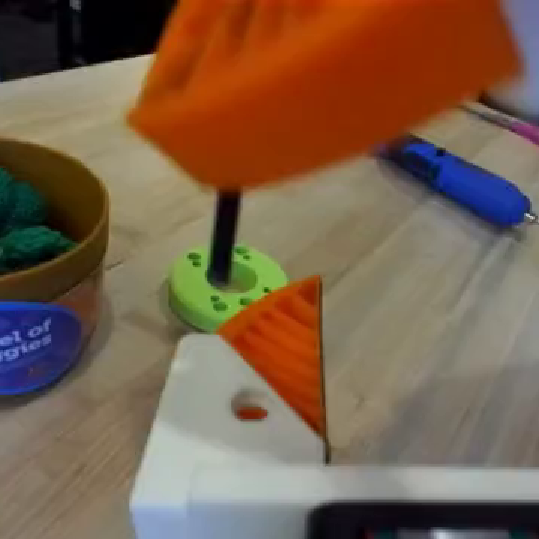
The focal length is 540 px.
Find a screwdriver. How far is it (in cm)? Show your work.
Pixel: (470, 186)
Edge pixels: (454, 200), (474, 165)
Size in pixels = sqrt((474 - 454)^2 + (200 - 165)^2) = 40 px
Actual size ≈ 4.4 cm
Depth = focal length * actual size / size in pixels = 540 * 4.4 / 40 = 59.4 cm
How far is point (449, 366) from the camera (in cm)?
40.9
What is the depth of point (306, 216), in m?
0.529
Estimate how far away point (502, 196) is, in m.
0.577
